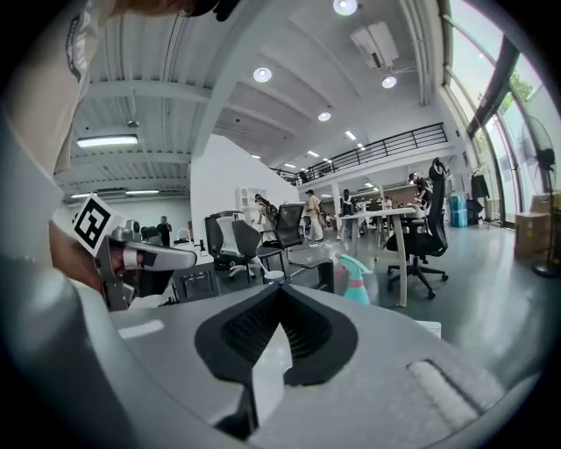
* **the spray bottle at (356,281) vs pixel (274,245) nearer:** The spray bottle at (356,281)
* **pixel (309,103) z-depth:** 4.55 m
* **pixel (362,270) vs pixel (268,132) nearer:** Pixel (362,270)
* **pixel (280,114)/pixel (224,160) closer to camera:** Pixel (224,160)
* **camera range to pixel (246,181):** 3.88 m
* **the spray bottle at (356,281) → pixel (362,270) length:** 0.03 m
